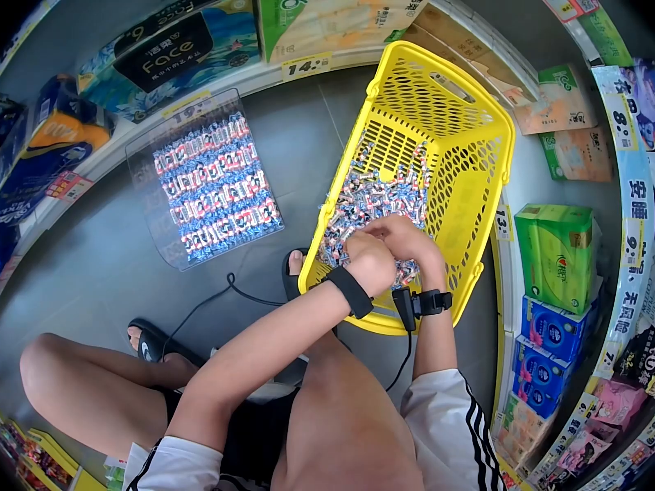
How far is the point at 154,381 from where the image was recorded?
1.096ft

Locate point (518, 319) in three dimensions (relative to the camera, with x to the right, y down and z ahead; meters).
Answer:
(0.604, 0.228, 0.599)

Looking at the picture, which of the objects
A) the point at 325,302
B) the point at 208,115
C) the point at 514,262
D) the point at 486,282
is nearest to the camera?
the point at 325,302

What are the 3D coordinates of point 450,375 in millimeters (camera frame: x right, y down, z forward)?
(184, 192, 307)

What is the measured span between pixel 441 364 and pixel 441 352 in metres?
0.021

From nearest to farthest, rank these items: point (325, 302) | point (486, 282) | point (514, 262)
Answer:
point (325, 302), point (514, 262), point (486, 282)

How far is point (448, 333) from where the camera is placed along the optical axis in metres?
0.334

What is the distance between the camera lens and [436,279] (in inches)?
13.05

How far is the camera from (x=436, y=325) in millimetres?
336

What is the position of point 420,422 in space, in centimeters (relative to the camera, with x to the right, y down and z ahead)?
(12.7, 23.9, 26.3)

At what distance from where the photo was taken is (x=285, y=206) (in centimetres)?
57.2

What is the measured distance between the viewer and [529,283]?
21.64 inches

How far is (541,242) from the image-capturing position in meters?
0.461

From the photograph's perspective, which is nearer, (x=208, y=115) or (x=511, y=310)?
(x=208, y=115)

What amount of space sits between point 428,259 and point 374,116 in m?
0.396

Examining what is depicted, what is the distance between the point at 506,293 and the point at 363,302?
0.580m

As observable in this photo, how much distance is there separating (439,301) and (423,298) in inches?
1.29

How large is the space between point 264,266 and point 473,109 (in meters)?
0.581

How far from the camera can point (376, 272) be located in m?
0.296

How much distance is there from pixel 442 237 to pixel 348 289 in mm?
327

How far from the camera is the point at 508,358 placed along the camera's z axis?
0.640m

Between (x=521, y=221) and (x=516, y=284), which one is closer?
(x=521, y=221)

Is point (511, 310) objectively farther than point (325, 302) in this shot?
Yes
